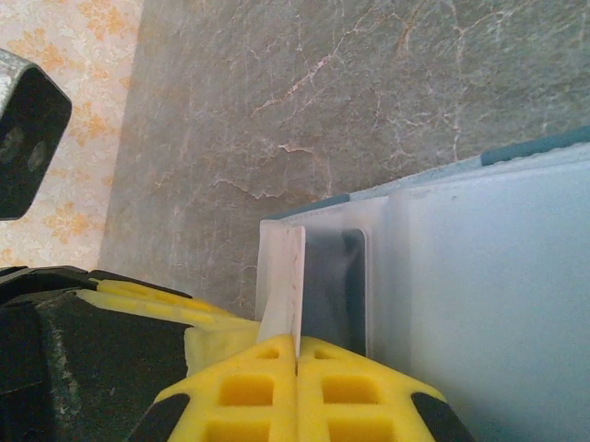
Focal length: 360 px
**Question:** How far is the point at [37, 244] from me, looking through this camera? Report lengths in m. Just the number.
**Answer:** 0.496

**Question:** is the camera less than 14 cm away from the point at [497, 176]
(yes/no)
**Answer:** yes

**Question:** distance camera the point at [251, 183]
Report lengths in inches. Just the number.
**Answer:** 6.7

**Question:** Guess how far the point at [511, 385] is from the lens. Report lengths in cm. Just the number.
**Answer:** 6.7

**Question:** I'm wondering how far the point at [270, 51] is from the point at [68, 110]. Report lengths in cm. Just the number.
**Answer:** 9.3

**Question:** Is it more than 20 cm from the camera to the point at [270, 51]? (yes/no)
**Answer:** no

